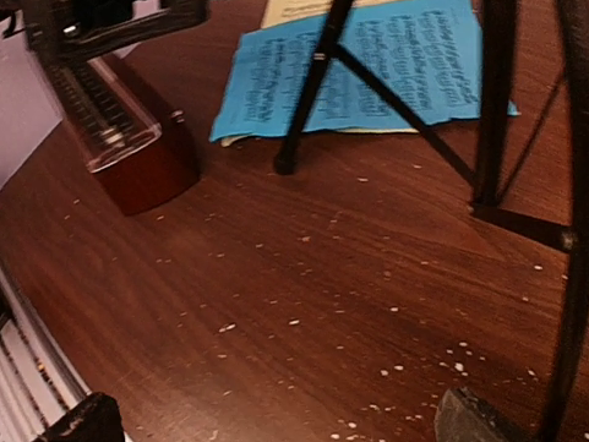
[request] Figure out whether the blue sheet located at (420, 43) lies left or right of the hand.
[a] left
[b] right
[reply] b
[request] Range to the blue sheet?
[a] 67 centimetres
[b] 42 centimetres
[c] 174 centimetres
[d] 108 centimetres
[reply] b
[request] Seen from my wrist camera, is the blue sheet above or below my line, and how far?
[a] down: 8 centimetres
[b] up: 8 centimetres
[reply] b
